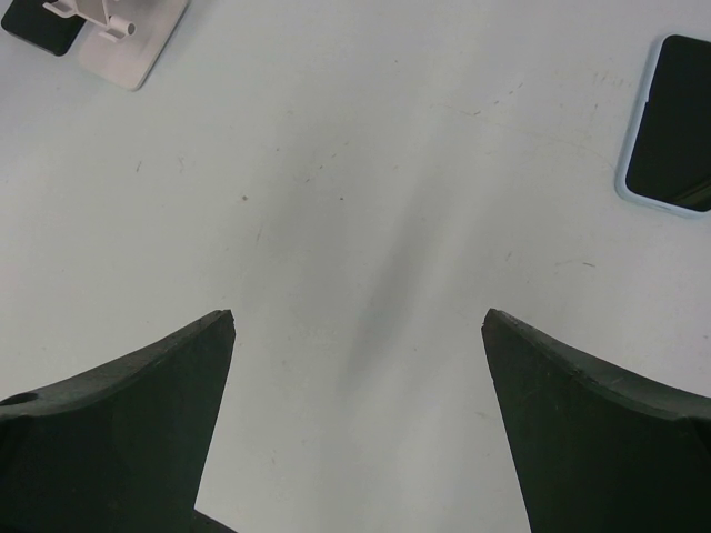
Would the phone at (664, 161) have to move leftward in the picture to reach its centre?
yes

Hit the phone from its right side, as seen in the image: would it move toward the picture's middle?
yes

